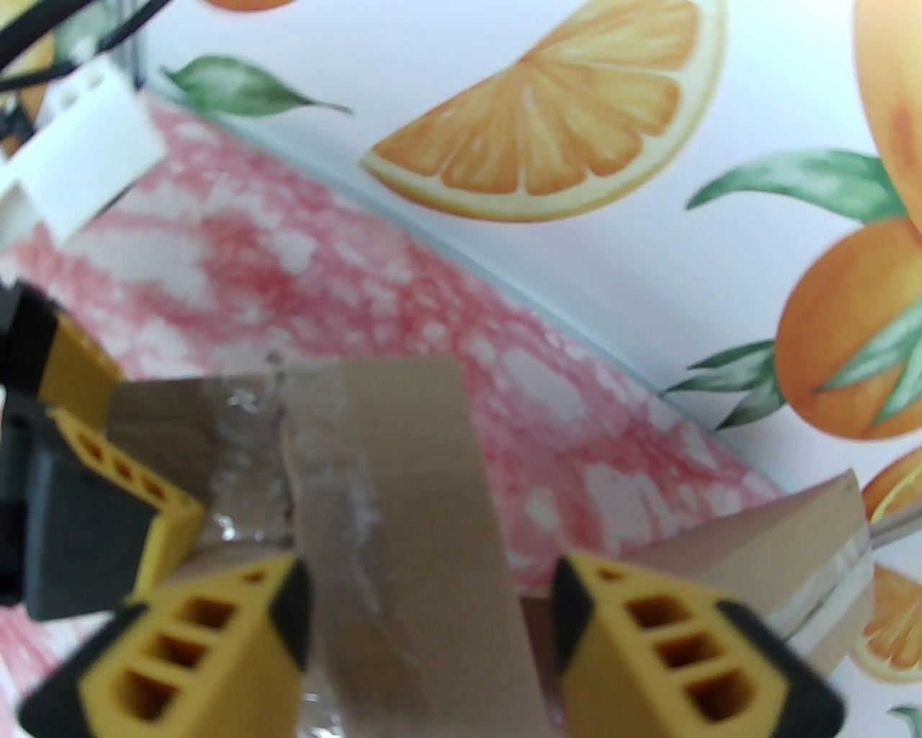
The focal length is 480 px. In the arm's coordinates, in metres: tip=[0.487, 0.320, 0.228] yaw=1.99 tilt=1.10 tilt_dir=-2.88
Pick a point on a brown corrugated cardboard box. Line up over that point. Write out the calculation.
Brown corrugated cardboard box: pixel (430, 657)
Spot straight below the gripper: (394, 598)
Gap right in the picture ~ 0.014 m
Gap up in the picture ~ -0.020 m
Picture right, in the arm's axes = (cos(yaw), sin(yaw)) = (cos(1.99), sin(1.99)) = (-0.407, 0.913)
Picture up, in the arm's axes = (-sin(yaw), cos(yaw)) = (-0.913, -0.407)
Move = gap right * picture right + gap up * picture up = 0.014 * (-0.407, 0.913) + (-0.020) * (-0.913, -0.407) = (0.013, 0.021) m
Goal = tip + move = (0.487, 0.320) + (0.013, 0.021) = (0.500, 0.341) m
Distance to move = sqrt(0.013**2 + 0.021**2) = 0.025 m
Already lined up (within 0.02 m)? 0.025 >= 0.02, so no
